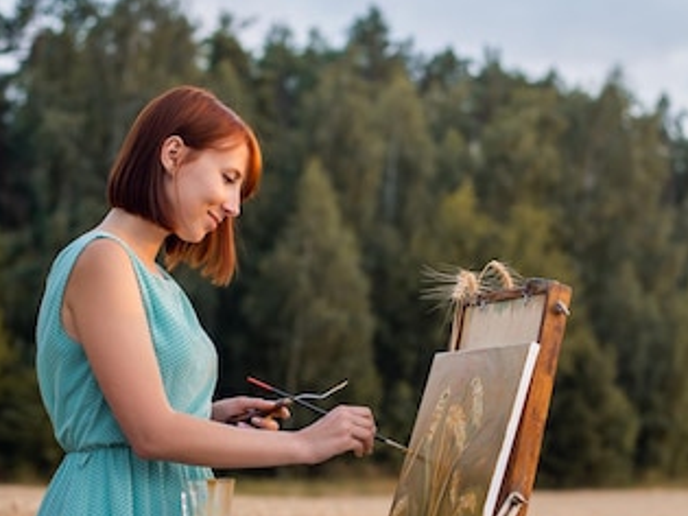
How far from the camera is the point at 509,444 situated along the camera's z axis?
5307 millimetres

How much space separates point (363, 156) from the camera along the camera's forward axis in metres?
61.1

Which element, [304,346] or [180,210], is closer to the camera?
[180,210]

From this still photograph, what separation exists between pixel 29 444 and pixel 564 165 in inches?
1095

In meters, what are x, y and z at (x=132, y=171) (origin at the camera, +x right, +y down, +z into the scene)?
(-0.69, -0.28, 5.36)

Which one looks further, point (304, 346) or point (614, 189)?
point (614, 189)

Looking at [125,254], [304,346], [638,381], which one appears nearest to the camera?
[125,254]

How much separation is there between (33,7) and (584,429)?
105 feet

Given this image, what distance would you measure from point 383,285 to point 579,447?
9.84m

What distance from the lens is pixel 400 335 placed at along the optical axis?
2470 inches

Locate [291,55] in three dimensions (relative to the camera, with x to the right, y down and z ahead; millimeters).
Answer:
(-2449, -9474, 76794)

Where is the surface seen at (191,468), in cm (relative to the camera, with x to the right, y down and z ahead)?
(-53, 73, 563)

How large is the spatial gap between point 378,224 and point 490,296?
189 feet

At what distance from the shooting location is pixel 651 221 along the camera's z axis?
69.0 metres

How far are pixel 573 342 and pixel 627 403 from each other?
3.64 meters

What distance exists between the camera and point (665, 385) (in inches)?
2589

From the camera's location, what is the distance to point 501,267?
606cm

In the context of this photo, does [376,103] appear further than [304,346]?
Yes

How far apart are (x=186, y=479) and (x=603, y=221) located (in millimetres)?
64597

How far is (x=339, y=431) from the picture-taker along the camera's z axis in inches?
193

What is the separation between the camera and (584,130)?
70.9 metres

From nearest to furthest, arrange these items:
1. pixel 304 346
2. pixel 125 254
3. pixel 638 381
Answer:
pixel 125 254 → pixel 304 346 → pixel 638 381

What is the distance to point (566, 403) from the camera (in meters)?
60.3
